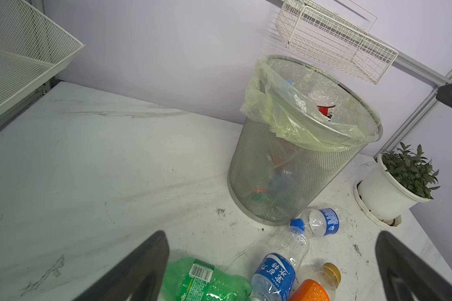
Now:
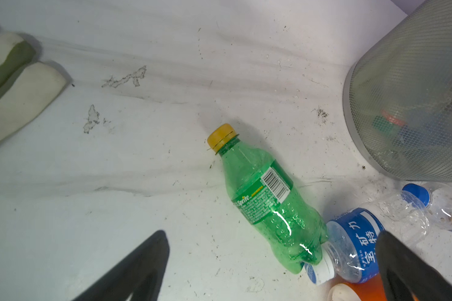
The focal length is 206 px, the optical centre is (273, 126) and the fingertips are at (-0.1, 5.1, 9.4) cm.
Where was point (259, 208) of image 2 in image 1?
[195, 296]
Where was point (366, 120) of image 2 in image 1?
[247, 199]
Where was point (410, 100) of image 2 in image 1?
[259, 177]
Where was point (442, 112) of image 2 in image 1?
[276, 173]
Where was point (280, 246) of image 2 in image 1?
out of view
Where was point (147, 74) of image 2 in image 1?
[66, 260]
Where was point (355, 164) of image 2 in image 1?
[257, 230]
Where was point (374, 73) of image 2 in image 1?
[238, 171]
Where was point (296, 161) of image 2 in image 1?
[214, 254]
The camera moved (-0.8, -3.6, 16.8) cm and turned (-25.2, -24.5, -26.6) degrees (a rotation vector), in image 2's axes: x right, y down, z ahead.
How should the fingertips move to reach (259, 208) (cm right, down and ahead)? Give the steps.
Match in image 1: (195, 296)
Lens distortion: small, but non-square pixels can throw off triangulation
Estimated depth: about 19.5 cm
Right of the camera: about -1.3 cm
Down from the camera: about 7.3 cm
Offset = (right, down, depth) - fingertips = (-1.3, 7.3, 19.5) - (-0.1, 5.1, 9.4) = (-1.2, 2.2, 10.1) cm
Is that point where the fingertips would close? no
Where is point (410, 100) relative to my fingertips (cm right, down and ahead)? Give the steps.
Match in image 1: (259, 177)
Lens distortion: small
Corrected for the turn = (259, 177) rotated by (25.2, 24.5, 26.6) degrees = (347, 96)
Disparity in x = 347 - 410 = -63 px
Pixels from centre = 347 - 273 = 74 px
Depth = (focal length * move right - pixels from centre * move ahead) / disparity = (206 * (-0.8) - 74 * 16.8) / (-63) = (-164.8 - 1243.2) / (-63) = -1408 / (-63) = 22.3 cm
Right of the camera = (x - centre x) * depth / focal length = (410 - 273) * 22.3 / 206 = 14.8 cm
Down from the camera = (y - centre y) * depth / focal length = (100 - 126) * 22.3 / 206 = -2.8 cm
Offset = (right, down, depth) - fingertips = (14.8, -2.8, 22.3) - (-0.1, 5.1, 9.4) = (14.9, -7.9, 12.9) cm
Is that point where the fingertips would close? no
